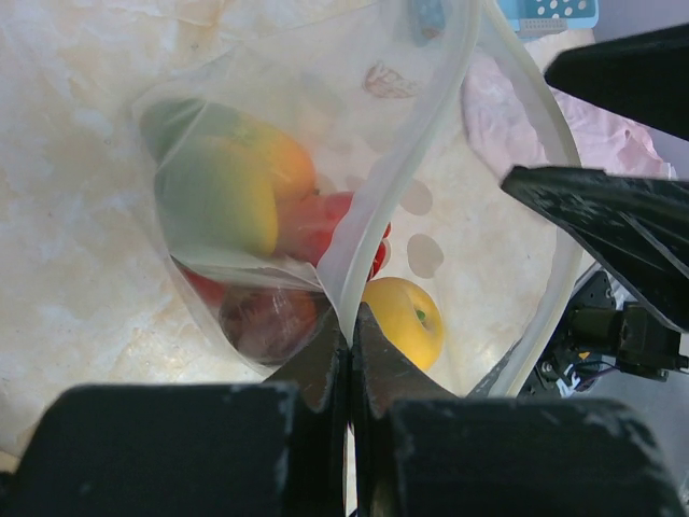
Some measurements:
Say the depth of pixel (531, 459). A rough figure will do. Answer: 3 cm
I'd like the distance from the camera to pixel (123, 285). A rough figure will do. Answer: 31 cm
Find the distance between pixel (34, 117) and the camera. A rough figure will do. Answer: 28 cm
Can you tell if pixel (152, 362) is more than 10 cm away from the camera? Answer: yes
